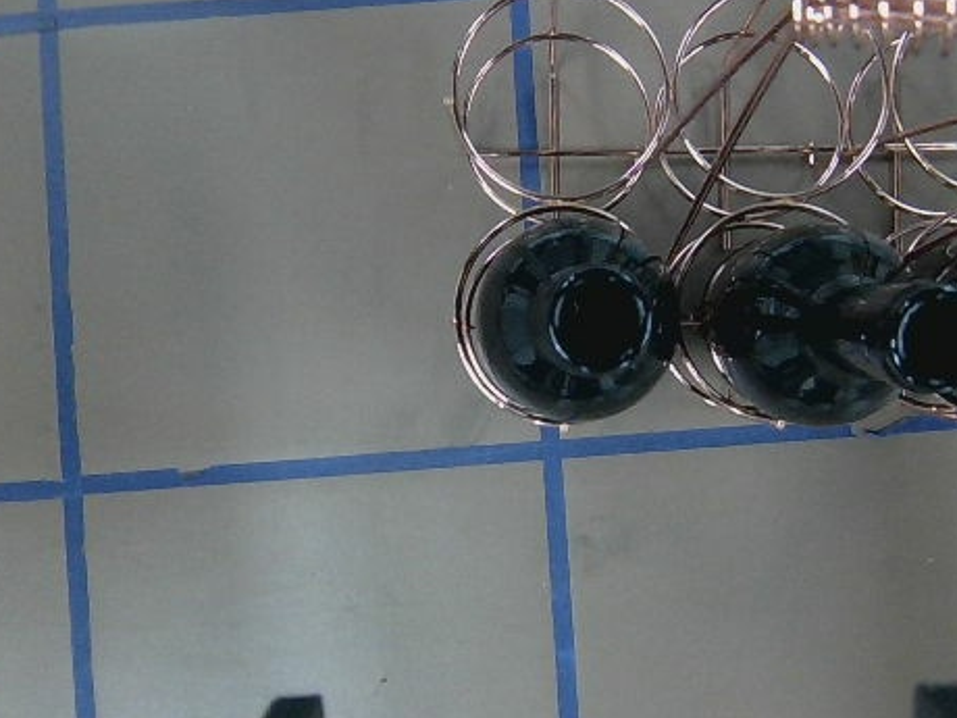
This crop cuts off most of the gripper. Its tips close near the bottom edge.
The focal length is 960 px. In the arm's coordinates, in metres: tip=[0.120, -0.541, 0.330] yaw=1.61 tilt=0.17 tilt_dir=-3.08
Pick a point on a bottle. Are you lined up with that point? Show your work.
Bottle: at (812, 329)
Spot straight below the gripper: (571, 520)
Offset right in the picture ≈ 0.074 m
Offset up in the picture ≈ 0.077 m
Picture right, in the arm's axes = (cos(yaw), sin(yaw)) = (cos(1.61), sin(1.61)) = (-0.039, 0.999)
Picture up, in the arm's axes = (-sin(yaw), cos(yaw)) = (-0.999, -0.039)
Move = offset right × picture right + offset up × picture up = 0.074 × (-0.039, 0.999) + 0.077 × (-0.999, -0.039) = (-0.080, 0.071) m
Goal = tip + move = (0.120, -0.541) + (-0.080, 0.071) = (0.040, -0.470) m
Length of the move = √((-0.080)² + 0.071²) = 0.107 m
Lined up (within 0.02 m)? 0.107 ≥ 0.02, so no
